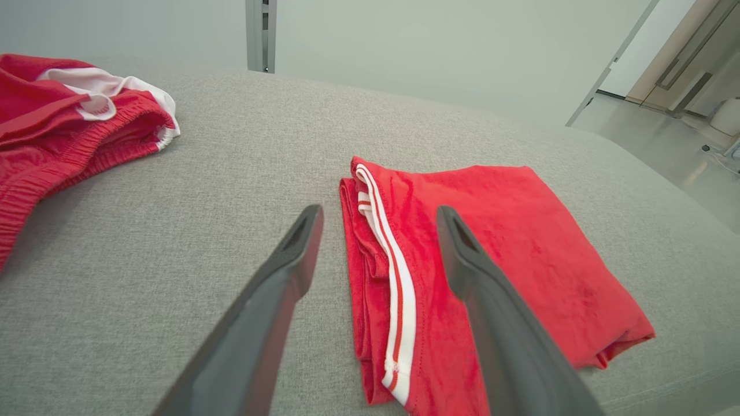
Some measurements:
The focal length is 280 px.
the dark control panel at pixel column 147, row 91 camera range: Dark control panel not visible
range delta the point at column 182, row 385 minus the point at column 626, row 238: -252 millimeters
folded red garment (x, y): column 520, row 242
